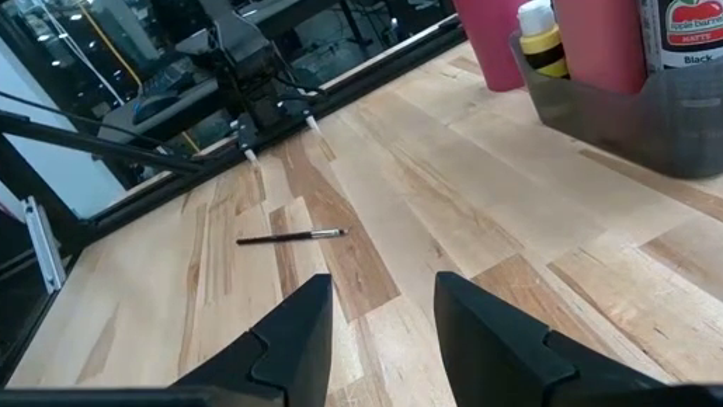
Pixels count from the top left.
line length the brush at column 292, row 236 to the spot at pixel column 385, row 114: 0.246 meters.
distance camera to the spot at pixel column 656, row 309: 0.236 meters.
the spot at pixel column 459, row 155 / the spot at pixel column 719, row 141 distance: 0.209 meters.
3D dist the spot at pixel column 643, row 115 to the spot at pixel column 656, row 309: 0.132 meters.
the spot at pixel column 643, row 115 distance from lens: 0.299 meters.
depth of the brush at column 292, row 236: 0.461 meters.
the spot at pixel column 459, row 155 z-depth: 0.450 meters.
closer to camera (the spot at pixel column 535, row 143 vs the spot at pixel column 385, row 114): The spot at pixel column 535, row 143.
